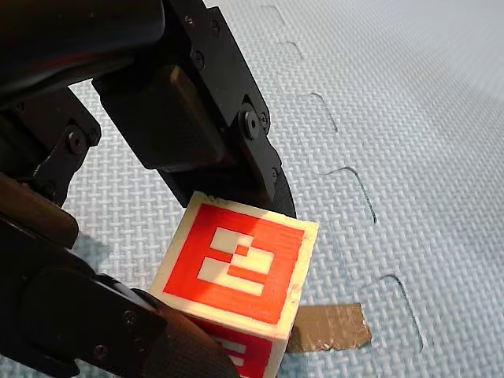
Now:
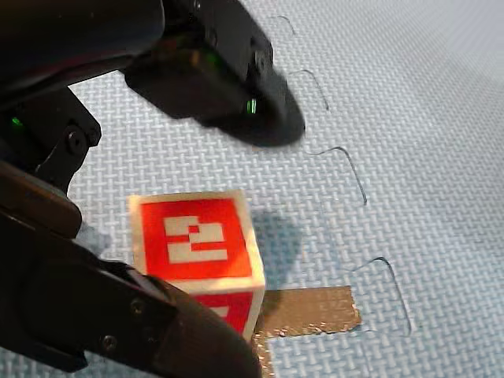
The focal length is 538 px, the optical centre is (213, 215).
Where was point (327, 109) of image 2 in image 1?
[336, 131]
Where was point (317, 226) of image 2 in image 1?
[326, 244]
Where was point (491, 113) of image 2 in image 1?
[499, 132]
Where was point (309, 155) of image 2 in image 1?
[318, 175]
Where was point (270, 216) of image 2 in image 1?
moved
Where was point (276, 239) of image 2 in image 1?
hidden
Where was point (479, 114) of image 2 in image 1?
[487, 134]
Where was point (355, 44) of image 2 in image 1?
[363, 68]
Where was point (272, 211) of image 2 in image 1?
moved
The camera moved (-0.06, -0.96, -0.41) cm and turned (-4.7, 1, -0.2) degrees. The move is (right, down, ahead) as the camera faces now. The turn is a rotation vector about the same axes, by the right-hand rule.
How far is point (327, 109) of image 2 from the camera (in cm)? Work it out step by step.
Same point in image 1: (336, 131)
Lens distortion: too large to triangulate
Depth ≈ 25.2 cm
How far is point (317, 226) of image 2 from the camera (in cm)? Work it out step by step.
Same point in image 1: (326, 244)
Lens distortion: small
Without the rotation = (326, 244) rotated by (4.7, -1, 0.2) degrees = (316, 200)
Shift in y = 200 - 226 = -26 px
Pixels from centre = 200 - 215 = -15 px
Depth = (focal length * move down - pixels from centre * move ahead) / shift = (538 * (-0.96) - (-15) * (-0.41)) / (-26) = (-516.48 - 6.15) / (-26) = -522.63 / (-26) = 20.1 cm
